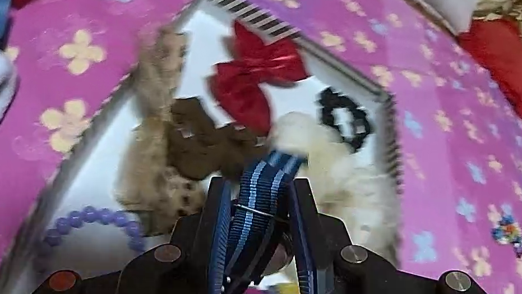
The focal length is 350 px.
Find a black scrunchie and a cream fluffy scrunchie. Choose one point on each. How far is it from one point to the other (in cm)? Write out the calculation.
Black scrunchie: pixel (332, 101), depth ≈ 33.4 cm
Cream fluffy scrunchie: pixel (353, 192), depth ≈ 23.6 cm
Difference across the image ≈ 6.7 cm
Depth difference = 33.4 - 23.6 = 9.8 cm
Total distance = √(difference across the image² + depth difference²) = √(6.7² + 9.8²) = 11.9 cm
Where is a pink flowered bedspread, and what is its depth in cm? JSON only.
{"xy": [456, 122], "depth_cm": 48.6}
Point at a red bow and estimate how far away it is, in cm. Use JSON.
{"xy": [260, 63], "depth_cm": 30.2}
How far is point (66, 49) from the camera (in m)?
0.239
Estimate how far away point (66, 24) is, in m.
0.251
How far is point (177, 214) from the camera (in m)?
0.203
